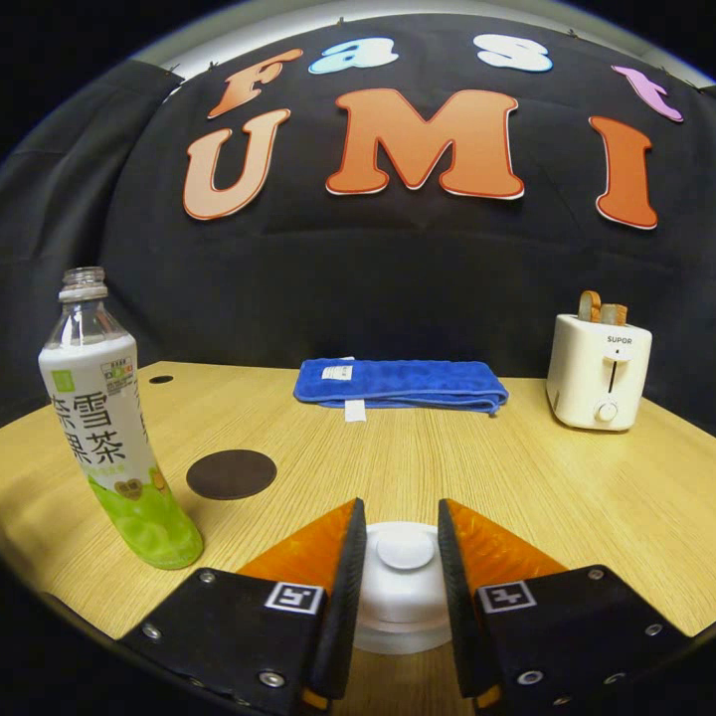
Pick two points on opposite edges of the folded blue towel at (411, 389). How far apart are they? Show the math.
Actual size ≈ 37.7 cm
Endpoints: (294, 389), (505, 389)
Apparent size = 505 - 294 = 211 px
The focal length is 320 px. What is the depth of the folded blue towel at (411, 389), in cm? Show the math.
Distance = focal length × actual size / apparent size = 320 × 37.7 / 211 = 57.2 cm
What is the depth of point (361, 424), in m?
0.452
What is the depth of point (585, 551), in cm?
17.8
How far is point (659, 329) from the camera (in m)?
0.555
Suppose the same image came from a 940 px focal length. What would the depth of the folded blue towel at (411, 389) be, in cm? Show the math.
Distance = focal length × actual size / apparent size = 940 × 37.7 / 211 = 168.0 cm
